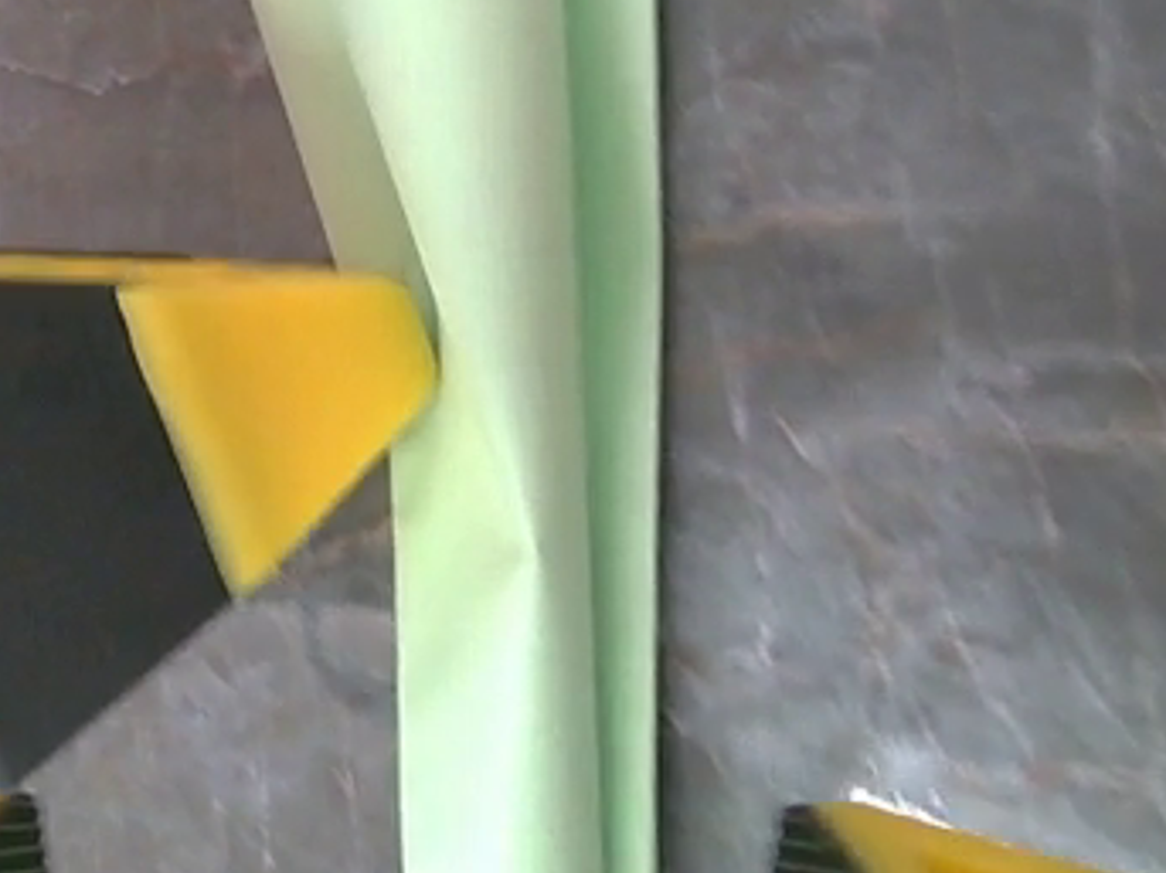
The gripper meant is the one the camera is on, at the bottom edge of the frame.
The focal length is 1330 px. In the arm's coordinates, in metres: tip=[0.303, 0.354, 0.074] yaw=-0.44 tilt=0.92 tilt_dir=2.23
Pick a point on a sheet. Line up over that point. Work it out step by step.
Sheet: at (511, 164)
Going straight down, the gripper lands at: (843, 684)
Offset right in the picture ≈ -0.035 m
Offset up in the picture ≈ 0.052 m
Picture right, in the arm's axes = (cos(yaw), sin(yaw)) = (cos(-0.44), sin(-0.44)) = (0.905, -0.426)
Picture up, in the arm's axes = (-sin(yaw), cos(yaw)) = (0.426, 0.905)
Move = offset right × picture right + offset up × picture up = -0.035 × (0.905, -0.426) + 0.052 × (0.426, 0.905) = (-0.010, 0.062) m
Goal = tip + move = (0.303, 0.354) + (-0.010, 0.062) = (0.293, 0.416) m
Distance to move = √((-0.010)² + 0.062²) = 0.063 m
Lined up already (within 0.02 m)? 0.063 ≥ 0.02, so no
